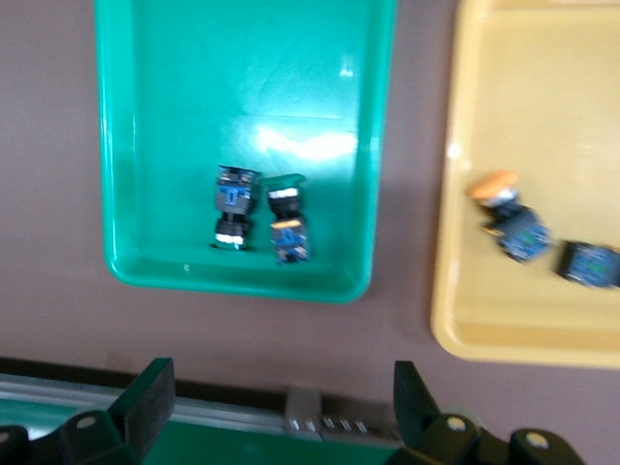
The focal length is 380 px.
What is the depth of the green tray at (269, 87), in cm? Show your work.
True size ~ 25.3 cm
Edges: (102, 151), (380, 151)
Size in the image = 380 - 102 = 278 px
Depth = focal length * true size / size in the image = 380 * 25.3 / 278 = 34.6 cm
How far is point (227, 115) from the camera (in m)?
0.35
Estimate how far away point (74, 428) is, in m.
0.10
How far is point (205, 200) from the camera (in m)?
0.37
